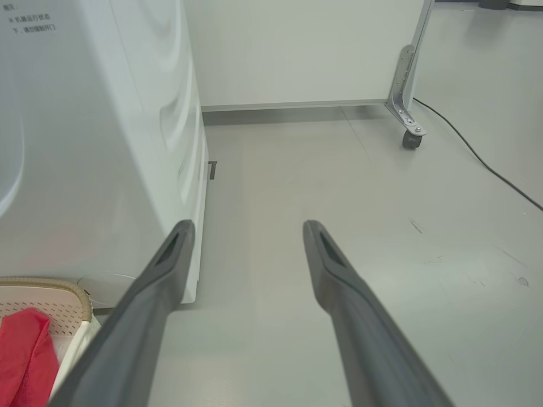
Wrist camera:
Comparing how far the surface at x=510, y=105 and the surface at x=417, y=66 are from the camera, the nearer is the surface at x=417, y=66.
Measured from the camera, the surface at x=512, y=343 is forty-three centimetres away.
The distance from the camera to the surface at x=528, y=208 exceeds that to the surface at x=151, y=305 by fifty-seven centimetres.
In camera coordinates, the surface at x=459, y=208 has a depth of sixty-four centimetres.
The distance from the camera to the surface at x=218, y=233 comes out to fifty-six centimetres.
